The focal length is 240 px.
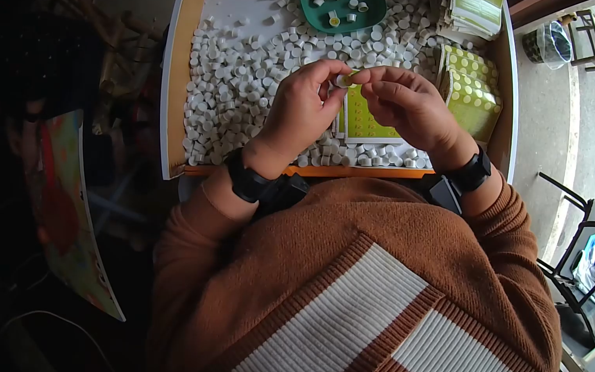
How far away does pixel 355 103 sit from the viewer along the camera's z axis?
344 mm

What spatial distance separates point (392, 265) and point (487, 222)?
16.9 cm

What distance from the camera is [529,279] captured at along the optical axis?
0.148m

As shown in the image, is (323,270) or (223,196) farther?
(223,196)

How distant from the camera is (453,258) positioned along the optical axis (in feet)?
0.586

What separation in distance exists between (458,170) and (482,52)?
273 mm

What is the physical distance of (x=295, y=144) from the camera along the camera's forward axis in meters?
0.250

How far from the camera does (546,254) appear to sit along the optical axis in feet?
2.917

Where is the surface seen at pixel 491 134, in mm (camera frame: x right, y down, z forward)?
(342, -93, 317)

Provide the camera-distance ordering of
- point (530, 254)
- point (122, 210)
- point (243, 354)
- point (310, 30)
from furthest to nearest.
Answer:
1. point (122, 210)
2. point (310, 30)
3. point (530, 254)
4. point (243, 354)

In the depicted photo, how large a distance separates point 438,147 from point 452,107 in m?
0.135

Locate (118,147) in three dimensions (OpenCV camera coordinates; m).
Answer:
(-0.808, -0.162, 0.842)

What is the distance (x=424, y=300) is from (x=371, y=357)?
6.6cm

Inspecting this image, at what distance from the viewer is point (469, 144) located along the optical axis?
0.728 feet

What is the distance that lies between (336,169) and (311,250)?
0.609 ft

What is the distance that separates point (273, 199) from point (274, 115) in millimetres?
102

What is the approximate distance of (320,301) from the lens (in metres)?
0.168

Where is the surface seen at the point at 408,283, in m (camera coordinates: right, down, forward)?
(0.088, 0.081, 0.170)

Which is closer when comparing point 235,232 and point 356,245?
point 356,245

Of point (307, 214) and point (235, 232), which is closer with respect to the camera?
point (307, 214)

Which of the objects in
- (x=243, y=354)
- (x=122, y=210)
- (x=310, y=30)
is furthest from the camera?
(x=122, y=210)

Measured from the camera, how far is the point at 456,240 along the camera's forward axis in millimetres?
193

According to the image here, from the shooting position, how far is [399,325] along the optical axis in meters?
0.139
